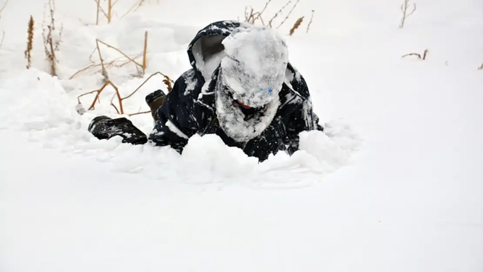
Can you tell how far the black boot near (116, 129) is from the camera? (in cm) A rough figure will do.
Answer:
184 centimetres
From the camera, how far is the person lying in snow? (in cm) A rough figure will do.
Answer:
154 centimetres
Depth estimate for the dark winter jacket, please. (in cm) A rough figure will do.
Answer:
164 centimetres
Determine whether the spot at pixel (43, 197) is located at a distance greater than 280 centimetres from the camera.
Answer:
no
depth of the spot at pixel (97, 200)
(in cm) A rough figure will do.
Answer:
128 centimetres
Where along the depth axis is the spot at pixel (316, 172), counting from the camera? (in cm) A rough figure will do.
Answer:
141 centimetres
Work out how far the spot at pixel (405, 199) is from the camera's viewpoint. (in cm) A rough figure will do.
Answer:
125 centimetres
